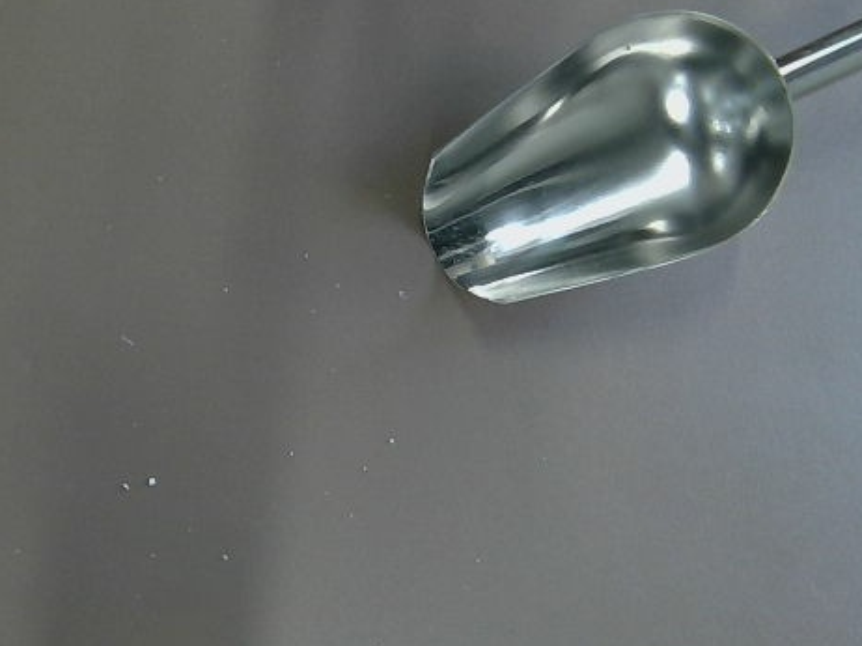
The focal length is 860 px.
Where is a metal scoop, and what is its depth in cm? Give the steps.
Pixel: (611, 183)
Edges: (653, 15), (751, 223)
Span in pixels = sqrt((751 - 653)^2 + (223 - 15)^2) = 230 px
Physical span ≈ 9.2 cm
Depth = focal length * physical span / span in pixels = 860 * 9.2 / 230 = 34.4 cm
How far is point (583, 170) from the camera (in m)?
0.350
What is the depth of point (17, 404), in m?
0.368
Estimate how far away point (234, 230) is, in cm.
37.6
